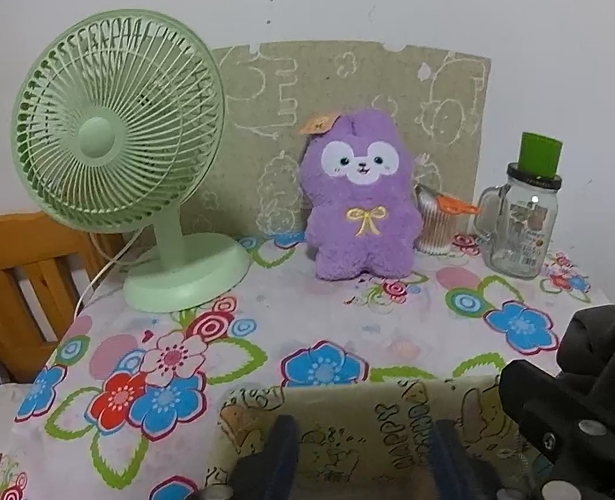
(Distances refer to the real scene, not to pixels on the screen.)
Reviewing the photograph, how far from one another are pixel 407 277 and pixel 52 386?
1.386 ft

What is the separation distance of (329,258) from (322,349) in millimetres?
125

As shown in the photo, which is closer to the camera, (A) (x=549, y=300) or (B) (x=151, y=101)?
(B) (x=151, y=101)

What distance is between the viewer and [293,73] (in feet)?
1.483

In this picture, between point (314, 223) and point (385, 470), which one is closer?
point (385, 470)

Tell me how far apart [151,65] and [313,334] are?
0.943 feet

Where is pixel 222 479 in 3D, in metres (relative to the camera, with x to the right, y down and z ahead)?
(-0.037, 0.087, 0.119)

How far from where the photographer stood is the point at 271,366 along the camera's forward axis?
0.999ft

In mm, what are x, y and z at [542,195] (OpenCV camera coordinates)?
(270, -79, 365)

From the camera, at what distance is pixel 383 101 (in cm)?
46.6

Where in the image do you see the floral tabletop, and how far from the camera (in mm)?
(297,326), 353 mm

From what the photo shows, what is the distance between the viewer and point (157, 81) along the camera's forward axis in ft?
0.851

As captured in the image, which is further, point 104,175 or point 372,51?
point 372,51

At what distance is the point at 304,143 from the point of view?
496 mm

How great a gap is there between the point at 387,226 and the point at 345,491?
0.288 metres

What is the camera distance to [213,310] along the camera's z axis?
0.388 m

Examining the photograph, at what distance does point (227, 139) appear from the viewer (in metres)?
0.493

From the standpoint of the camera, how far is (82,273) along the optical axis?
0.572 metres

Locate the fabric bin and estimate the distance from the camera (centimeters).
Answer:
(405, 426), 15.7 centimeters
